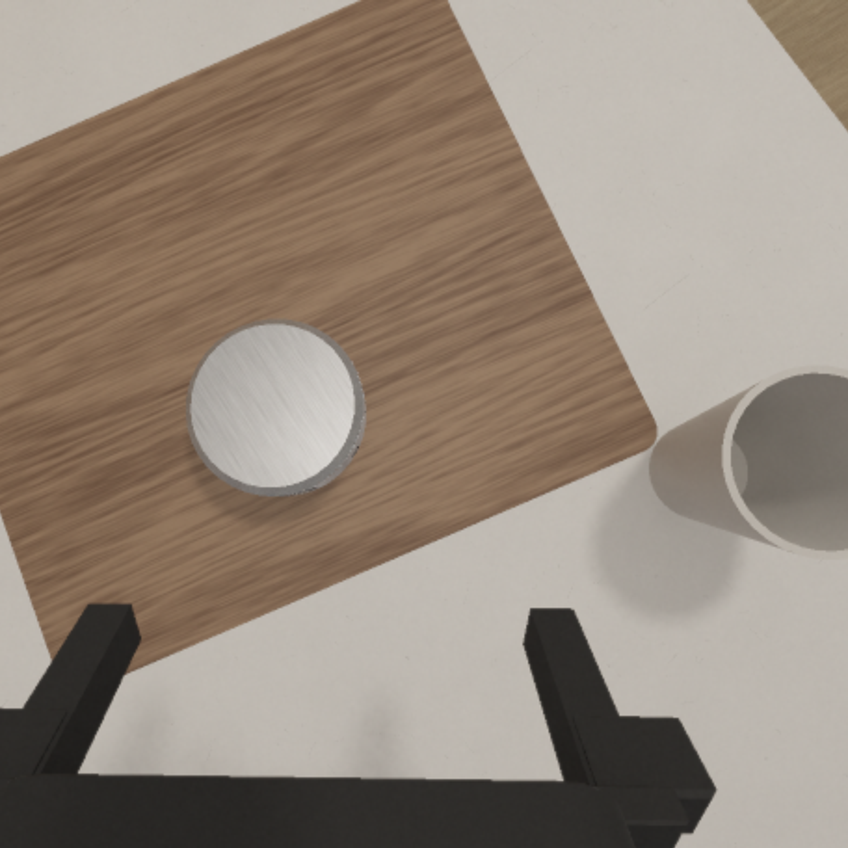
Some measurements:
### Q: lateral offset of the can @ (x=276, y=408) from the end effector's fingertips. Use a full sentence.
The sideways correction needed to align the end effector with the can @ (x=276, y=408) is 1.4 inches to the left.

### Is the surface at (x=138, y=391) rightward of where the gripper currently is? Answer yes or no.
no

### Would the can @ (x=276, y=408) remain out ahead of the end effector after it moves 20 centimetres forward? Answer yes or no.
no

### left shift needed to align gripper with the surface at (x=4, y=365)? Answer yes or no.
yes

